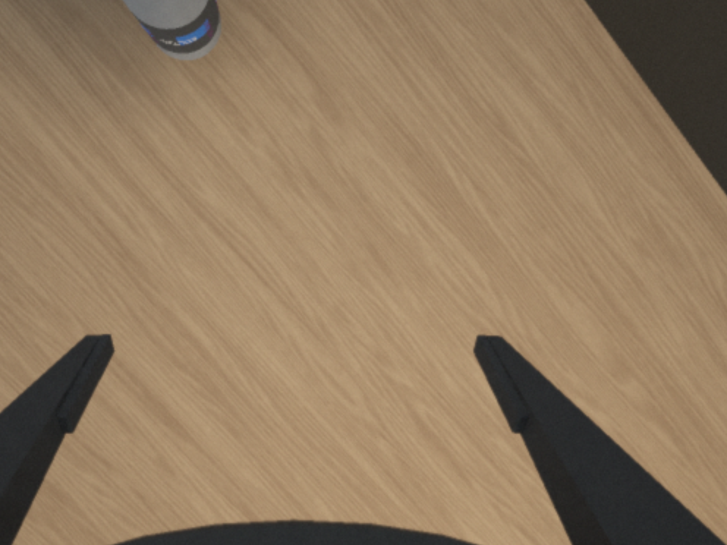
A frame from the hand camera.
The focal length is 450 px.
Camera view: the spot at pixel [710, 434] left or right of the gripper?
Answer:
Right.
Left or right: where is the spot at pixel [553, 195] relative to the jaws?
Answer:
Right.
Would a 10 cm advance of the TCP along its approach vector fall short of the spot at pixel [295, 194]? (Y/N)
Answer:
Y.
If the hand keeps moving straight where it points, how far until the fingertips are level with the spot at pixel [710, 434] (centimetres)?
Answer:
14.8 cm.
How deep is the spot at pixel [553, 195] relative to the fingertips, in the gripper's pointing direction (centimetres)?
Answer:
21.5 cm.
